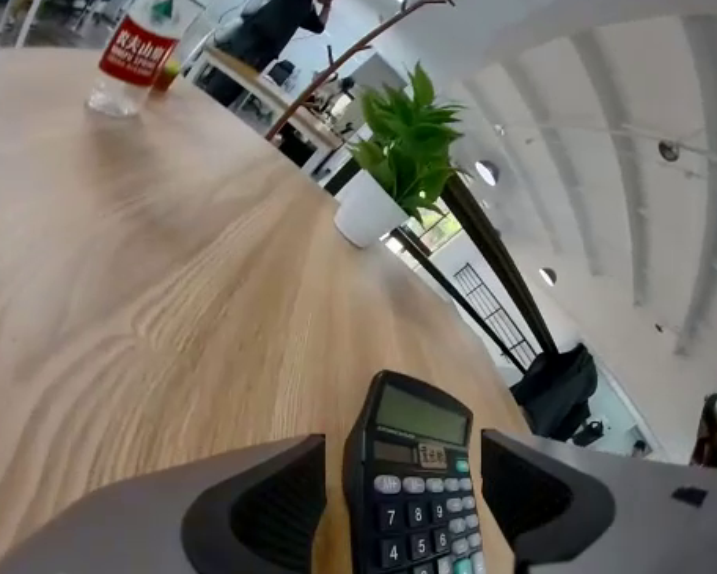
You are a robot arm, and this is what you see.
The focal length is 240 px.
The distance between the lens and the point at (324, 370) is 0.5 feet.
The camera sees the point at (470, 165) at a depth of 21.7 feet.
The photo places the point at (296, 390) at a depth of 0.4 feet.
